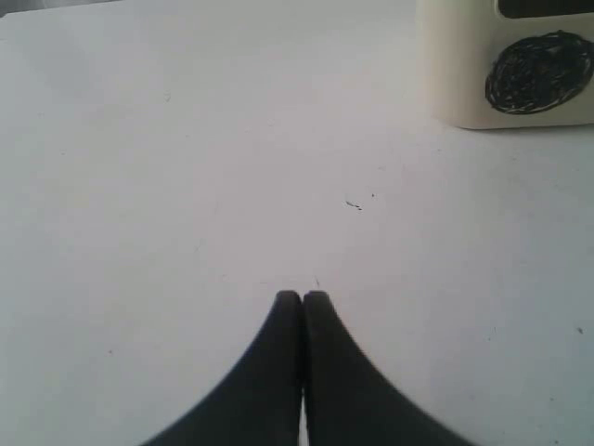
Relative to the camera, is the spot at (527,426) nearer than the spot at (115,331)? Yes.
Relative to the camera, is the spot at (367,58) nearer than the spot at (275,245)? No.
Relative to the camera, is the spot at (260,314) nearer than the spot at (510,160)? Yes.
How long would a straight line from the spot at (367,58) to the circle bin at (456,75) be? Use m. 0.095
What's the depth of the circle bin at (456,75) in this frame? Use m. 0.218
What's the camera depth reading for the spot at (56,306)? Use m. 0.211
